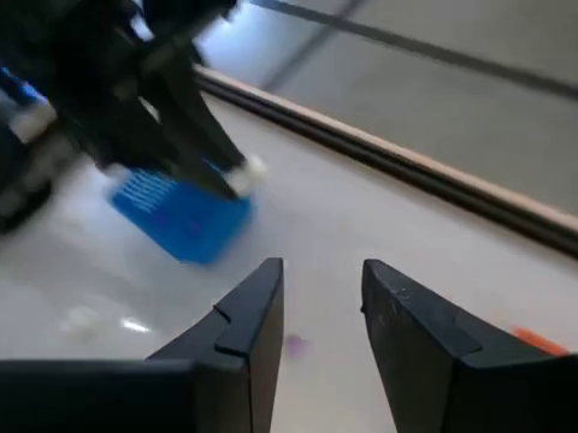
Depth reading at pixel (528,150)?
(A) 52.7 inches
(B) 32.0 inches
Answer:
(A)
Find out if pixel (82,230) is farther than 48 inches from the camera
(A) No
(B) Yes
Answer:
(A)
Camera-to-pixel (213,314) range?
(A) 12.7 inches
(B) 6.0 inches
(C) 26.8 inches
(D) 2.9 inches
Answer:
(D)
